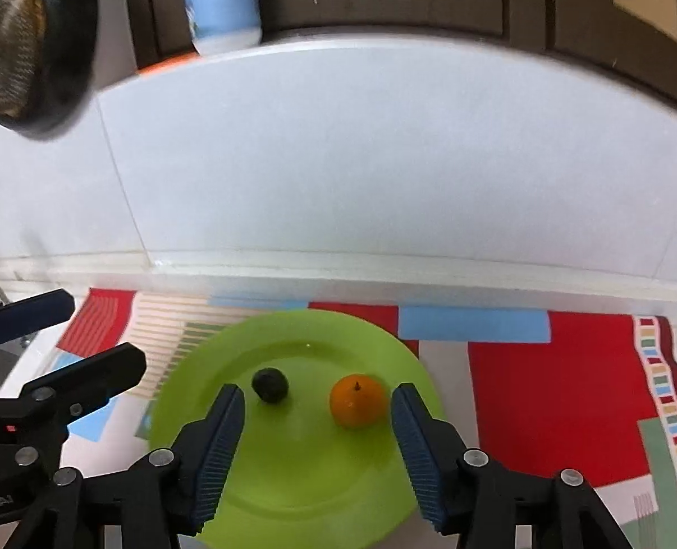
Is the small dark round fruit at [269, 384] out past 200 mm from the camera?
A: No
B: Yes
B
Between the colourful mat at [554, 405] and the lime green plate at [301, 495], what's closest to the camera?
A: the colourful mat
B: the lime green plate
B
Camera distance of the point at [375, 311]?
A: 323 mm
B: 172 mm
C: 605 mm
A
Which one is closer up, the point at [415, 46] or the point at [261, 162]?
A: the point at [415, 46]
B: the point at [261, 162]
A
Estimate depth: the point at [310, 450].
A: 225 mm
B: 336 mm
C: 501 mm
A
how far away is the point at [303, 495] from the camera in this shot
A: 197 mm
B: 135 mm
A
What distance separates the point at [192, 67] from the camera?
A: 397 mm
B: 222 mm
B
The point at [470, 408] — depth?
A: 992 mm
B: 126 mm
C: 499 mm
D: 251 mm
D
